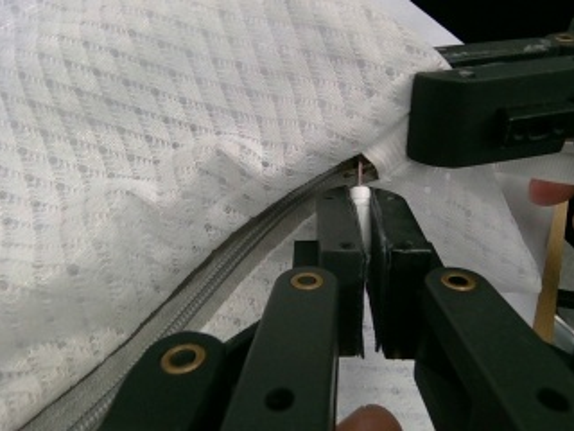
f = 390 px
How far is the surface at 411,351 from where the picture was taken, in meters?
~0.078 meters.

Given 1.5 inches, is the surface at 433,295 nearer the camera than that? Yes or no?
No.

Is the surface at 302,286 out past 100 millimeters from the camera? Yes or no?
No.

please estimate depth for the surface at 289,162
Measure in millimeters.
~116 millimeters.

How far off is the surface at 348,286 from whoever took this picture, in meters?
~0.077 meters.

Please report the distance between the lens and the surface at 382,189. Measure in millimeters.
~105 millimeters.

